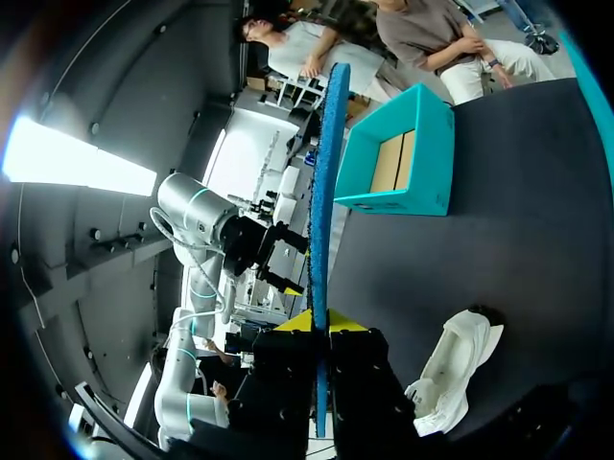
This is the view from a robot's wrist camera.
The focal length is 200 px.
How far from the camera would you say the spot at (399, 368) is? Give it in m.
Estimated at 0.379 meters.
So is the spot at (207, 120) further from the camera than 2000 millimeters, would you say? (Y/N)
Y
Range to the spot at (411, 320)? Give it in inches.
I'd say 16.1 inches.
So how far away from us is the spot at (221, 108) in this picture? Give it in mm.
3815 millimeters from the camera.
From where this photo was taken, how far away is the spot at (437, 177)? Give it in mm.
Somewhere near 365 millimeters.
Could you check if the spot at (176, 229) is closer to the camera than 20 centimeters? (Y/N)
N
